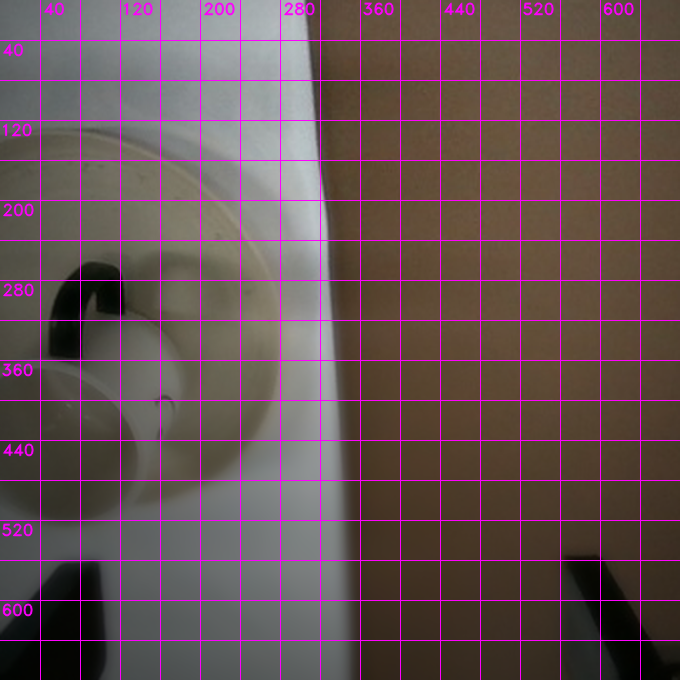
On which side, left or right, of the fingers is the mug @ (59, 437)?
Left
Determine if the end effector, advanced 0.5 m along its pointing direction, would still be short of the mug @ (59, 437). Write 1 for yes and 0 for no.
0
